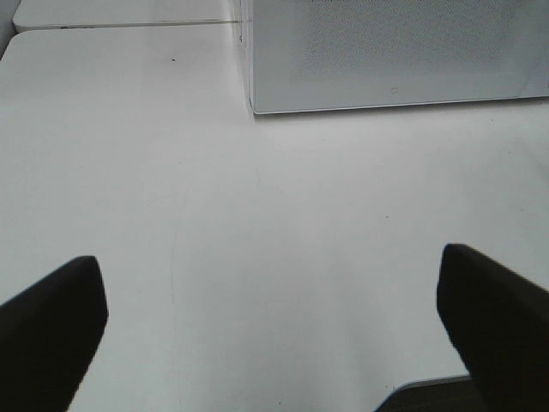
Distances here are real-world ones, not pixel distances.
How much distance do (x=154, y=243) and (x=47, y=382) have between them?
33.5cm

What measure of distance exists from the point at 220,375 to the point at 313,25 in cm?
34.6

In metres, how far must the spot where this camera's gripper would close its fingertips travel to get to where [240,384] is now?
0.252

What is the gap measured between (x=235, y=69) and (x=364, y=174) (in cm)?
26.5

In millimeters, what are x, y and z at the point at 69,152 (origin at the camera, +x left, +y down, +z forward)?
(240, -41, 505)

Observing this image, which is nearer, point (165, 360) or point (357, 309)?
point (165, 360)

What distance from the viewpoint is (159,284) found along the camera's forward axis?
394 millimetres

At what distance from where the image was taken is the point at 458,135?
53.8 centimetres

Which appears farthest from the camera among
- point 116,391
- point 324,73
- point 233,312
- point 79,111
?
point 79,111

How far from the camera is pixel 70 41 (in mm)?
662

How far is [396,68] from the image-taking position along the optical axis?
506mm

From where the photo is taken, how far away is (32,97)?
57.1 cm

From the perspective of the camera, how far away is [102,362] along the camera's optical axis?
34.7 cm

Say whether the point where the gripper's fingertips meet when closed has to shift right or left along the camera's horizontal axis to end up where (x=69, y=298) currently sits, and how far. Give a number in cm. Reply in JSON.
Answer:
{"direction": "left", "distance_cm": 4.9}

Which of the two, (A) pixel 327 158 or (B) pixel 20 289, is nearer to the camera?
(B) pixel 20 289

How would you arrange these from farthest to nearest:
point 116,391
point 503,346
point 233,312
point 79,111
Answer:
point 79,111, point 233,312, point 116,391, point 503,346

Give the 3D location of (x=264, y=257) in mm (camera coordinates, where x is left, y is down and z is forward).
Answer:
(8, 69, 415)

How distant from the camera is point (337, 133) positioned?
536 millimetres

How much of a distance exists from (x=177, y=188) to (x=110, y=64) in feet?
0.888

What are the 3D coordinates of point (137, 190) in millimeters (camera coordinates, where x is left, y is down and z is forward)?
(149, 3, 469)

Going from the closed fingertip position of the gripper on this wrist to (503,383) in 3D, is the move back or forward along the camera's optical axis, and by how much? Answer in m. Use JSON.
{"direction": "back", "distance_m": 0.030}

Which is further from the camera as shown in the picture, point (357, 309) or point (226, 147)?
point (226, 147)

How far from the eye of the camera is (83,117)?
547mm

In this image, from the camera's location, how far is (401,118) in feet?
1.826

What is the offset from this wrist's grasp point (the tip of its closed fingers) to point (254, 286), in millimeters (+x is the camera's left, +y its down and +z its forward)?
(17, 60, 274)

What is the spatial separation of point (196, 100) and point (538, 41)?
0.424 m

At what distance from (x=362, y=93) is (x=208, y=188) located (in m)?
0.226
